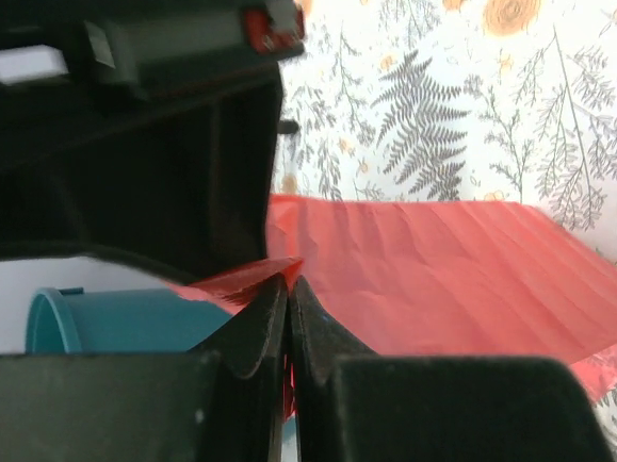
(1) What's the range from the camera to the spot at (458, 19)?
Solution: 369 mm
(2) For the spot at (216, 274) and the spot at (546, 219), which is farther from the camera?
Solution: the spot at (546, 219)
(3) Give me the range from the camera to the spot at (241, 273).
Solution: 128 mm
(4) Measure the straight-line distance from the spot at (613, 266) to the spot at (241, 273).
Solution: 281 mm
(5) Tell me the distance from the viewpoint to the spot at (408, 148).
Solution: 409 mm
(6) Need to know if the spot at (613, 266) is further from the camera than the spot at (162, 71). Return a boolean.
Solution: true
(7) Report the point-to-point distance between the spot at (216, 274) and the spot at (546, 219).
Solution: 283 mm
